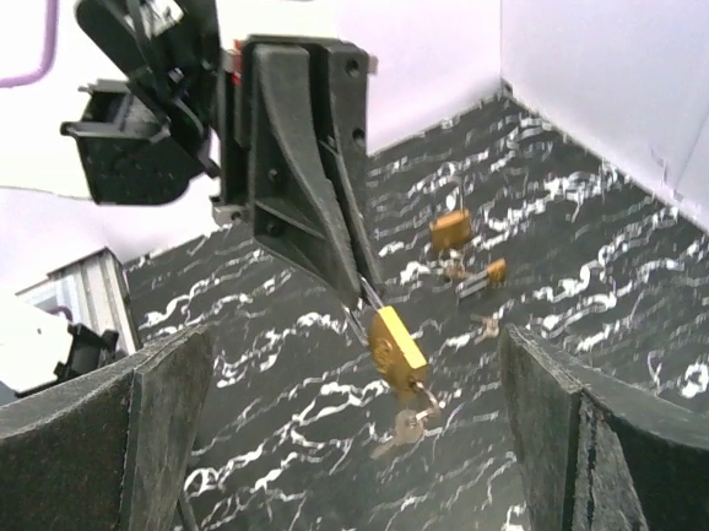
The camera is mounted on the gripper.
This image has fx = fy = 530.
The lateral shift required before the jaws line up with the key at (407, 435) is 3.7cm right.
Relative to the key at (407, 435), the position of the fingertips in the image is higher.
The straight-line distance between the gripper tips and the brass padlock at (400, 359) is 7.4cm.
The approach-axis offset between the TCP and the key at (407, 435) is 14.1cm.
